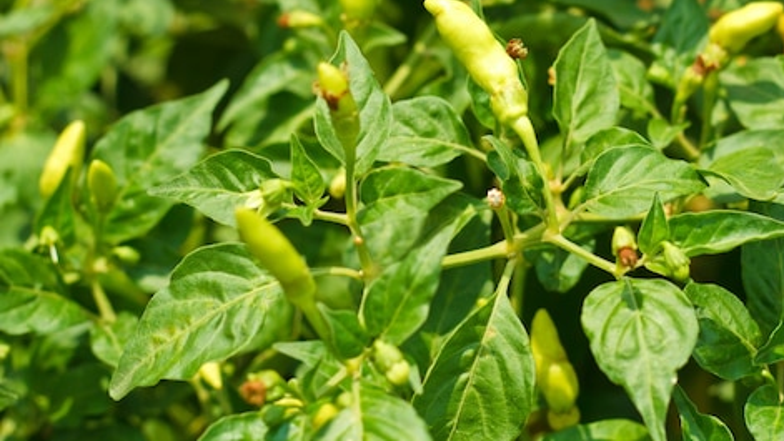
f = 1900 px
Measure the straight-line distance from the green leaf at pixel (x=203, y=318) to the plant stem at pixel (x=580, y=252). (Unit: cm) Use a full sentence.
Measured point to point, the green leaf at pixel (x=203, y=318) and the plant stem at pixel (x=580, y=252) are 8.9 cm apart.
Checking: how far is the green chili pepper at pixel (x=481, y=57) from my camera right now, in cm? Use a full sentence.
The estimated depth of the green chili pepper at pixel (x=481, y=57) from the camera is 45.5 cm.
